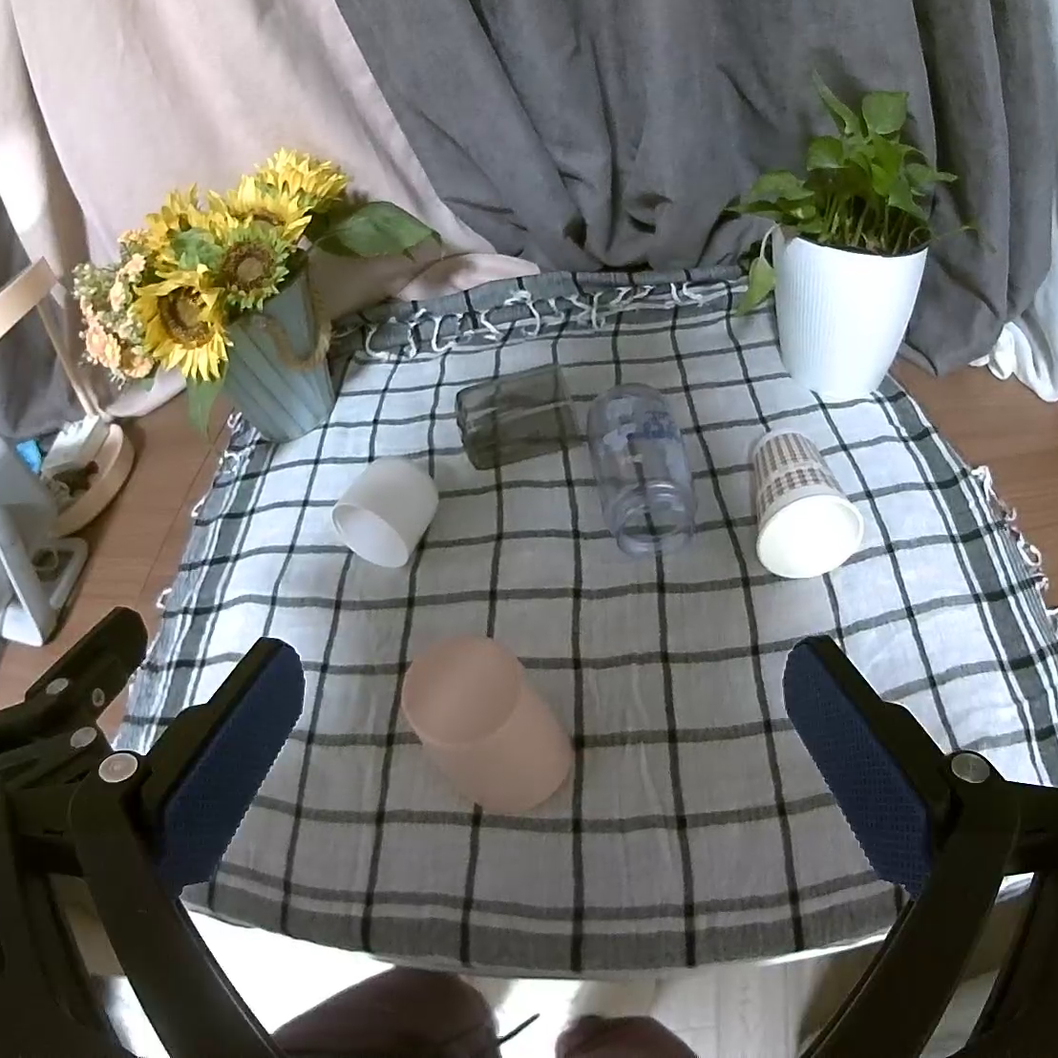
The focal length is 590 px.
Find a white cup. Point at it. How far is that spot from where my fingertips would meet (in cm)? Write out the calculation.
Where the fingertips would meet: pixel (546, 634), depth ≈ 12.9 cm
White cup: pixel (388, 508), depth ≈ 40.8 cm
Ahead = object depth − fingertip depth = 40.8 − 12.9 = 27.9 cm
Right of the fingertips ≈ -11.0 cm
Down from the fingertips ≈ -1.1 cm
Straight-line distance = √(ahead² + right² + down²) = √(27.9² + (-11.0)² + (-1.1)²) = 30.0 cm
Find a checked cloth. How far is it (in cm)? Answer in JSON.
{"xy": [695, 835], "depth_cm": 27.1}
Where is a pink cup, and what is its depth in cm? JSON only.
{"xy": [494, 736], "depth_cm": 23.8}
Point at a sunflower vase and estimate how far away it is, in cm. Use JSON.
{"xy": [276, 379], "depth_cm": 51.9}
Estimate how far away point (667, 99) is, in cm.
43.0
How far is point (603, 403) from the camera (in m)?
0.439
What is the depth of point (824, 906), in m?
0.224
